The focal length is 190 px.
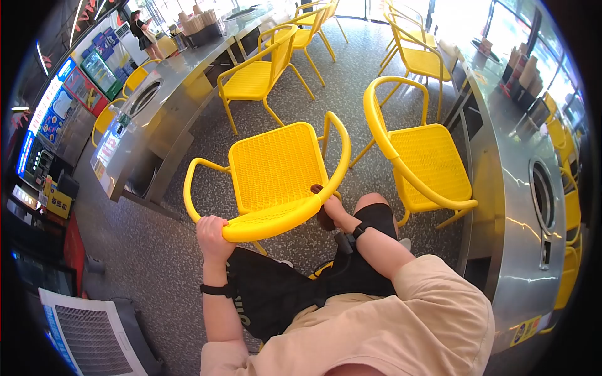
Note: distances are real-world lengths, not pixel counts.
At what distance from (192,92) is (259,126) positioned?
24.99 inches

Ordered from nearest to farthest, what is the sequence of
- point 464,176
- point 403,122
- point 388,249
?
point 388,249 → point 464,176 → point 403,122

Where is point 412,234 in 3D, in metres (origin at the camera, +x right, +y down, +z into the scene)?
(0.720, 0.356, 1.040)

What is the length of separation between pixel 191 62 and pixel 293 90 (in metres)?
1.039

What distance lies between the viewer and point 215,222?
0.398 metres

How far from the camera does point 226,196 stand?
1.293 metres

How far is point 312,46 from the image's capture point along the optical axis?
2038mm

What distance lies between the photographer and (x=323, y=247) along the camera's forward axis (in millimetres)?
1072

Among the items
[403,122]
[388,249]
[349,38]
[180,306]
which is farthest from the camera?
[349,38]

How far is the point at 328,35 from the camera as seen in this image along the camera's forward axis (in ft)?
7.260

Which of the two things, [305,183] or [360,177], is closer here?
[305,183]

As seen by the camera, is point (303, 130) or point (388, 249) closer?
point (388, 249)

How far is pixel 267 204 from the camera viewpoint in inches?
30.60

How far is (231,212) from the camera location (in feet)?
4.070

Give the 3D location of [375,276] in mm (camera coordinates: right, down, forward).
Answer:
(225, 287, 488)

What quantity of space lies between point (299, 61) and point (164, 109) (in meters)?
1.634

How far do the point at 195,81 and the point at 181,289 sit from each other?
4.665ft

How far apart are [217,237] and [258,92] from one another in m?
1.007

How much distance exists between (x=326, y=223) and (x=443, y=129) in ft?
2.676

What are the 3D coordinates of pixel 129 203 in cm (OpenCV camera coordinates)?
(-181.6, 26.6, 145.2)

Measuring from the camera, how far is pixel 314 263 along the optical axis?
103.3cm

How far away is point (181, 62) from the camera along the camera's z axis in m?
1.364

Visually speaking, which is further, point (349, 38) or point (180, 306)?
point (349, 38)
